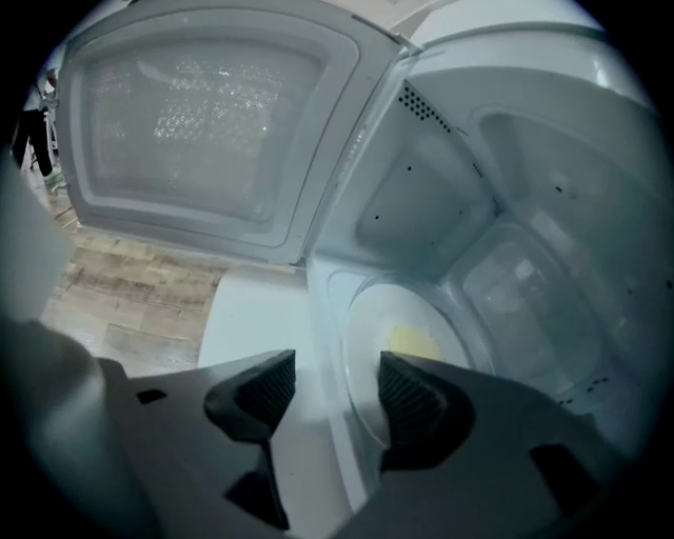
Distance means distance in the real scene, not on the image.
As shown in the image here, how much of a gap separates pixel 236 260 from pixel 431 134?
0.23 m

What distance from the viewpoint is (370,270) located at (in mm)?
196

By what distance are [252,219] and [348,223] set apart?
9.5 centimetres

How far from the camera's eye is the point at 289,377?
8.4 cm

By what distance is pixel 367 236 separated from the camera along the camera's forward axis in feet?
0.58

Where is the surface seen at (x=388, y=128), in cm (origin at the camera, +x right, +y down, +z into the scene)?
(3.7, -10.5, 9.2)

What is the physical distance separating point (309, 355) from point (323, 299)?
0.06 meters

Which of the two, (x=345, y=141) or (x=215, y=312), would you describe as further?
(x=215, y=312)

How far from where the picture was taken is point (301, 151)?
0.11 meters

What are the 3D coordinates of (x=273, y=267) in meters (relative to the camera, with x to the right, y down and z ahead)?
(-0.079, -0.003, 0.186)

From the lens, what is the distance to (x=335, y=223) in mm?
152

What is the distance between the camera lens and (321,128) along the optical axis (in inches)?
3.72

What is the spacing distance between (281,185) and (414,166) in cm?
12.5

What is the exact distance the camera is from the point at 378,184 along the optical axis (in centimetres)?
13.1

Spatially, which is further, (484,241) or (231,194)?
(484,241)

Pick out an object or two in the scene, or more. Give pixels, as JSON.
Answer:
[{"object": "pale plate", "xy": [365, 363]}]

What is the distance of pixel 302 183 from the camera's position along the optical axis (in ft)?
0.41

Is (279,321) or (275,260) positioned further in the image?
(275,260)
